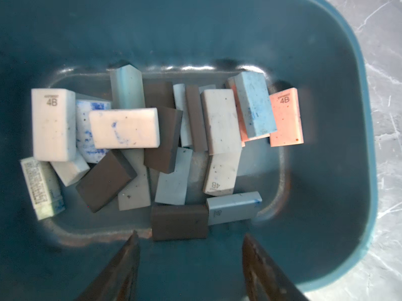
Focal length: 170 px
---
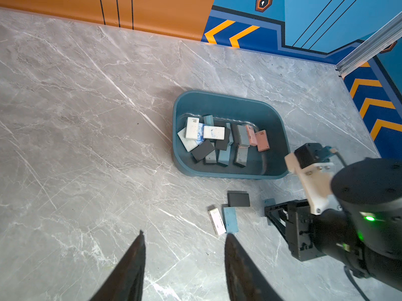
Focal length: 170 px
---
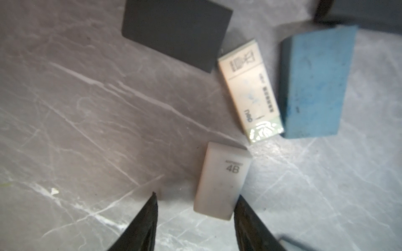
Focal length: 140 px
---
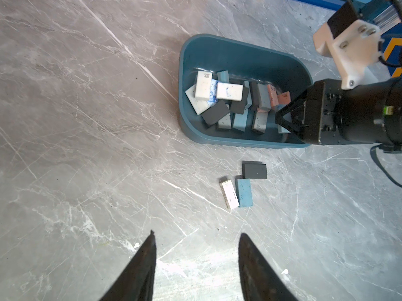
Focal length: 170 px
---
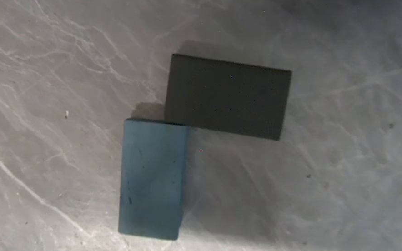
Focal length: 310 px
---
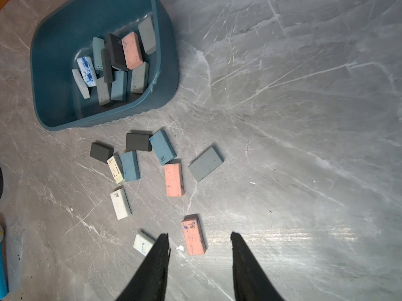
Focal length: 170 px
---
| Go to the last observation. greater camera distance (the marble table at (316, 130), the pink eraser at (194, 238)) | The pink eraser. |
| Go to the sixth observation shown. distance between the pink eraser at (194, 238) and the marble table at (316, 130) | 199 millimeters. |
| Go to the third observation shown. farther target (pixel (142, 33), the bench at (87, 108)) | The bench at (87, 108). |
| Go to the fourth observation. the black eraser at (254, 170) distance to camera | 302 millimeters. |
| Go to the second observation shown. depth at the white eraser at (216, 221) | 321 millimeters. |
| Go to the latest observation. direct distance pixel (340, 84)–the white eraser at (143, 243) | 327 millimeters. |
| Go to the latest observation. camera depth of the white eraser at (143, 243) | 269 millimeters. |
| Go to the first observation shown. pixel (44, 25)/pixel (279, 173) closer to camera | Pixel (44, 25). |
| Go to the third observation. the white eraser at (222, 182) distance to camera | 81 millimeters. |
